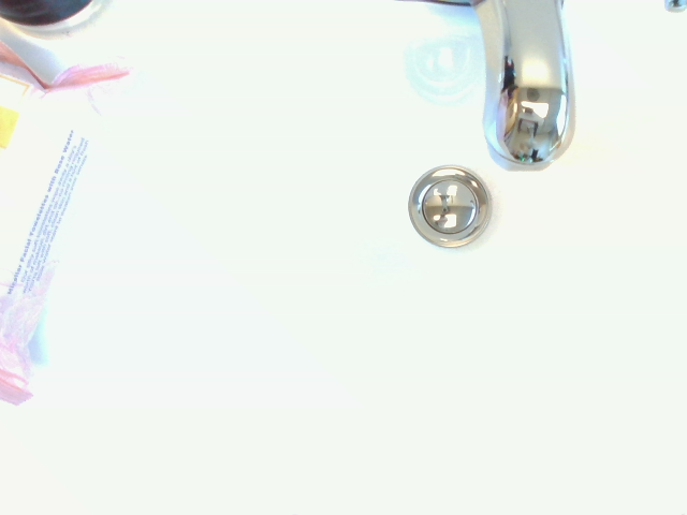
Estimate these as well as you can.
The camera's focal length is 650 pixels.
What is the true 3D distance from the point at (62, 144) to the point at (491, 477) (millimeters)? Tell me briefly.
The point at (491, 477) lies at a distance from the point at (62, 144) of about 373 millimeters.
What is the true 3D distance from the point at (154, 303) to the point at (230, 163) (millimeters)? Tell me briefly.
The point at (230, 163) lies at a distance from the point at (154, 303) of about 111 millimeters.
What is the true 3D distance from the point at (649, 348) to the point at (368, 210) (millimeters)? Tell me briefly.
The point at (368, 210) lies at a distance from the point at (649, 348) of about 209 millimeters.
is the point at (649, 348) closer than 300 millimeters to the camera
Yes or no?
No.
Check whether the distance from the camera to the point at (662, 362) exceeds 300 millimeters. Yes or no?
Yes.
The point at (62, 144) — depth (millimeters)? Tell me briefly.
In camera coordinates, the point at (62, 144) has a depth of 463 millimeters.
